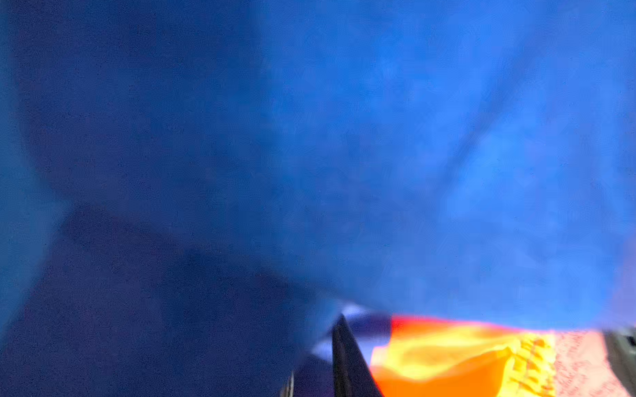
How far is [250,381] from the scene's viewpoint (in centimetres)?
7.7

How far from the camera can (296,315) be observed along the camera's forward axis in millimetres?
91

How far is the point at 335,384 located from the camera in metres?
0.070

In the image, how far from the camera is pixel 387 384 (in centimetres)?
13.3

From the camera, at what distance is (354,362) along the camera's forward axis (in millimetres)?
69

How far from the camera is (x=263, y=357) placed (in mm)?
81
